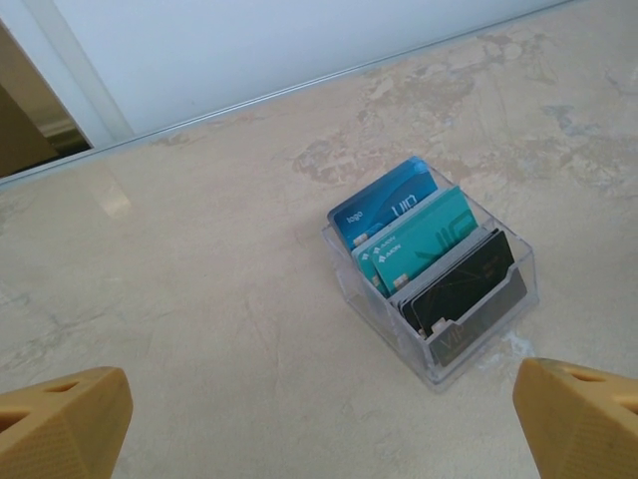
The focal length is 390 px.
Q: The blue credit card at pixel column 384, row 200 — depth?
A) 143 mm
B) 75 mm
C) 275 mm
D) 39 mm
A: C
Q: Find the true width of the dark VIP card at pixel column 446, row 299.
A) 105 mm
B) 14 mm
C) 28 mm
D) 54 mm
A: C
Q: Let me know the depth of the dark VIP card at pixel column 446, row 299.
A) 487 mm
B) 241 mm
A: B
